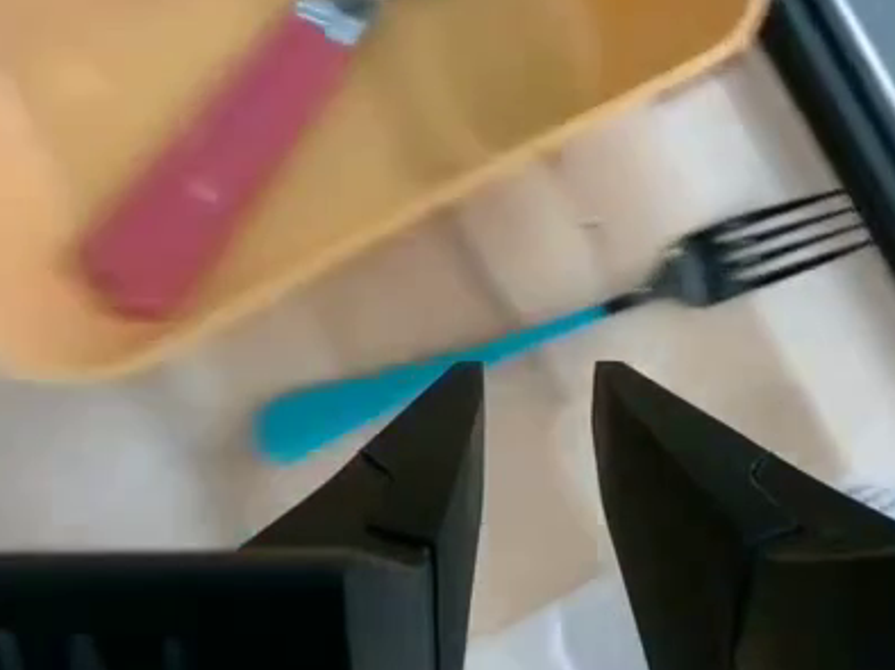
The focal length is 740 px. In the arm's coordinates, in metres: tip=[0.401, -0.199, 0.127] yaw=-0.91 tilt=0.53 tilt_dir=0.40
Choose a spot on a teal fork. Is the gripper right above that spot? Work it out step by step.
Teal fork: pixel (516, 344)
Spot straight below the gripper: (460, 396)
Error right in the picture ≈ 0.017 m
Error up in the picture ≈ 0.016 m
Picture right, in the arm's axes = (cos(yaw), sin(yaw)) = (cos(-0.91), sin(-0.91)) = (0.614, -0.790)
Picture up, in the arm's axes = (-sin(yaw), cos(yaw)) = (0.790, 0.614)
Move = error right × picture right + error up × picture up = 0.017 × (0.614, -0.790) + 0.016 × (0.790, 0.614) = (0.023, -0.004) m
Goal = tip + move = (0.401, -0.199) + (0.023, -0.004) = (0.424, -0.203) m
Length of the move = √(0.023² + (-0.004)²) = 0.023 m
Lined up (within 0.02 m)? 0.023 ≥ 0.02, so no
